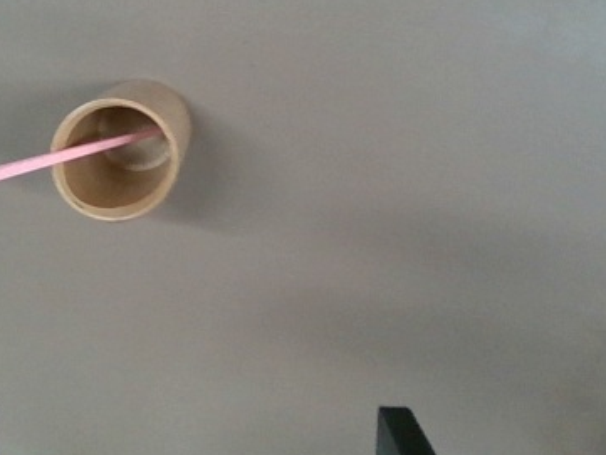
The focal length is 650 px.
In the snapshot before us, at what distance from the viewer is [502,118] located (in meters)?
0.543

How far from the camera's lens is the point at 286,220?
1.822 feet

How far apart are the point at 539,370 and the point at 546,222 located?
0.142 m

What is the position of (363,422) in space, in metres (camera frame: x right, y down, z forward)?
(0.054, 0.180, 0.626)

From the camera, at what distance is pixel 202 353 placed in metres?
0.590

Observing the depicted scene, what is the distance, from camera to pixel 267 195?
547 millimetres

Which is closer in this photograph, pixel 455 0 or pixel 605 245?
pixel 455 0

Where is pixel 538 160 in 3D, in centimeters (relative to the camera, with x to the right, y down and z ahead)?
(19.3, -5.7, 55.7)

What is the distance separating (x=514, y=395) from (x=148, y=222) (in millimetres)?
370

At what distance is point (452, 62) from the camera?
0.524 meters

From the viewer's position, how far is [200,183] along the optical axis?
1.767ft

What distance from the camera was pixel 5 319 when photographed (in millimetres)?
564

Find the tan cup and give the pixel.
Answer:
(123, 153)

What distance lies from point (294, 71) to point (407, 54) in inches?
3.54

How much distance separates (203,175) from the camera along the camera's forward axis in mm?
537

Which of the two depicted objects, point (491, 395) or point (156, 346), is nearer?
point (156, 346)

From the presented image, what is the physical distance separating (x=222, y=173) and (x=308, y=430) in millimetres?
260

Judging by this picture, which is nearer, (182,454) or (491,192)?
(491,192)
